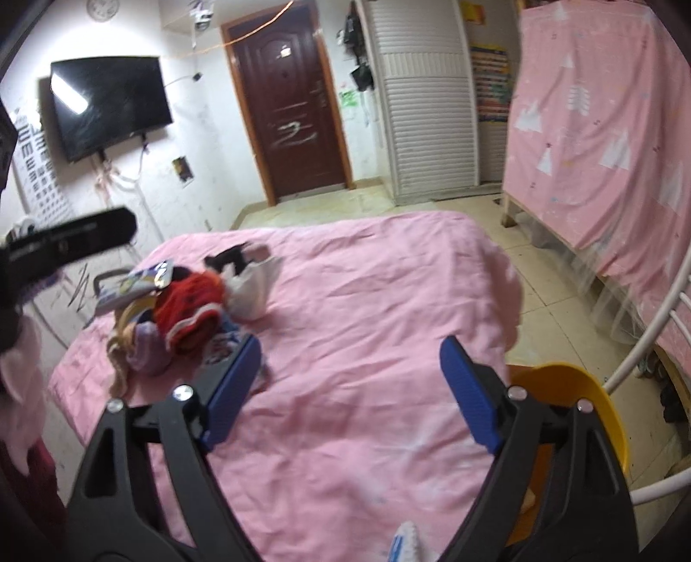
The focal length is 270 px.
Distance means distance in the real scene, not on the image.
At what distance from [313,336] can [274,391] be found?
0.206 feet

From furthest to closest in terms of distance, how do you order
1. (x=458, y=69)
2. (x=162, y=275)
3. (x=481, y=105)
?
(x=481, y=105)
(x=458, y=69)
(x=162, y=275)

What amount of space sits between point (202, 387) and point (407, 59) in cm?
207.8

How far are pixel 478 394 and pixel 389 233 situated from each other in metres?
0.25

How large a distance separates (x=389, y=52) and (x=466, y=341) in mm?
1987

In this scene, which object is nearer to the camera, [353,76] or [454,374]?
[454,374]

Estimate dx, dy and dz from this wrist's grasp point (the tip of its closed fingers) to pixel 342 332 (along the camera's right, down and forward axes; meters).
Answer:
(-0.007, 0.012, 0.083)

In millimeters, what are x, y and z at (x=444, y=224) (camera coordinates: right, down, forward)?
(112, -57, 300)

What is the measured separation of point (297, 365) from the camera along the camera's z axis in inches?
7.57

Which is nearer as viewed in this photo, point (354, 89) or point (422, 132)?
point (422, 132)

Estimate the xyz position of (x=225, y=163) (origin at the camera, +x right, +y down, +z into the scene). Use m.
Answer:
(-1.234, -1.083, 2.277)

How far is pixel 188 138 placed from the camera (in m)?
1.60

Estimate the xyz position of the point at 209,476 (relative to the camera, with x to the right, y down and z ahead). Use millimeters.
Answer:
(-34, 49, 43)

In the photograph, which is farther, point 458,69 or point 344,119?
point 344,119

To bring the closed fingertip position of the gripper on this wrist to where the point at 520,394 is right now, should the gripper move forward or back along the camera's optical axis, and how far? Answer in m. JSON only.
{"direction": "back", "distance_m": 0.062}

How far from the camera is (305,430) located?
0.480 ft

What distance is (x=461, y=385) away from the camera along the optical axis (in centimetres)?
8.8

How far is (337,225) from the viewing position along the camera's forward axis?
0.35m

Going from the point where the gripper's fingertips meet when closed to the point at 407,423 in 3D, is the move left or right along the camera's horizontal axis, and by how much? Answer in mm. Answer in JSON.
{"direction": "right", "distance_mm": 33}

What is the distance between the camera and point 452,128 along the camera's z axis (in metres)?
1.72

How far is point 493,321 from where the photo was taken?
0.19m

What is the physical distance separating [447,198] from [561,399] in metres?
2.05

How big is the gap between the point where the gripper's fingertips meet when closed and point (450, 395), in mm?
72

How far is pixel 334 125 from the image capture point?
2239mm

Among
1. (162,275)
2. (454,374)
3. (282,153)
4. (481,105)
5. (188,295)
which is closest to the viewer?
(454,374)

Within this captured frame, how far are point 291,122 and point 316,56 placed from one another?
0.71 meters

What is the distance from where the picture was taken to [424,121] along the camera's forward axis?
5.564 ft
